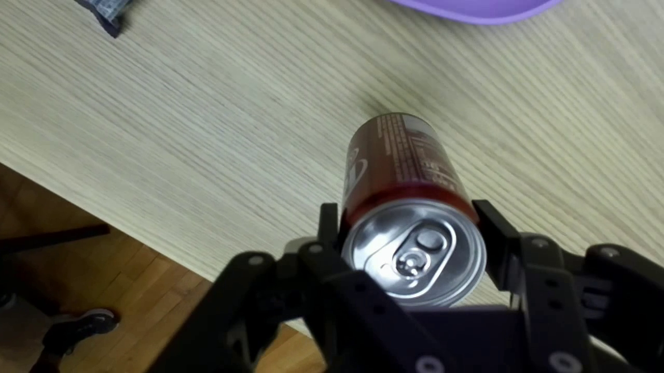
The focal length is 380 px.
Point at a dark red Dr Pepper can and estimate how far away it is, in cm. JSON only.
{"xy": [413, 242], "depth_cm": 14.0}
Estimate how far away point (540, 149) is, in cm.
27.2
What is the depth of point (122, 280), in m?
1.410
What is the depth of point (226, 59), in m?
0.257
